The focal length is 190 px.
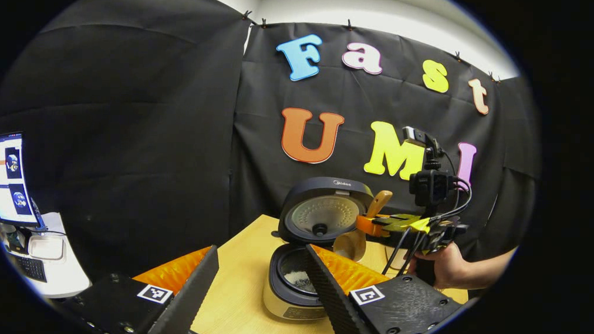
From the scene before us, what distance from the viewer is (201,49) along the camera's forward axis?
634mm

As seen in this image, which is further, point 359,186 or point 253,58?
point 253,58

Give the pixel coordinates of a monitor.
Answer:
[9, 178]

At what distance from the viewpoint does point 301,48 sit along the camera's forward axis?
2.806 ft

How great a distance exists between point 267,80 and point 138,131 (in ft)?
2.329

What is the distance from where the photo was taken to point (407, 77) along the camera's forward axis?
0.772 meters

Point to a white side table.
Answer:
[64,272]

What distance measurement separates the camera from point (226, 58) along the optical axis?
78.1cm

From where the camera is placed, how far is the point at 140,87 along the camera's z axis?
1.544ft

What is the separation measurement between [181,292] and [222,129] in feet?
3.083

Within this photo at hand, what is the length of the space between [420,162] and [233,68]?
1131 millimetres

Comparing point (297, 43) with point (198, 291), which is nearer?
point (198, 291)

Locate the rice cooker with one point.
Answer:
(300, 302)

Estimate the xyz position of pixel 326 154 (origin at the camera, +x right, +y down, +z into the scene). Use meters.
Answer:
(0.144, -0.069, 0.915)

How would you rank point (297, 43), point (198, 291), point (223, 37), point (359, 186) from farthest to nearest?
point (297, 43) > point (223, 37) > point (359, 186) > point (198, 291)

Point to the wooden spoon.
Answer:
[352,246]

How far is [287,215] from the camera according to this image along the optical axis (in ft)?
1.350

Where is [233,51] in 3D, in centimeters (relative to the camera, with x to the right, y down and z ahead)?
(-31.7, -72.5, 79.8)

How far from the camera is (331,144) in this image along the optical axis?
90.5 centimetres

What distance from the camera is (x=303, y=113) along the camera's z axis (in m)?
0.913

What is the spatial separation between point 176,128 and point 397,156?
3.446 ft
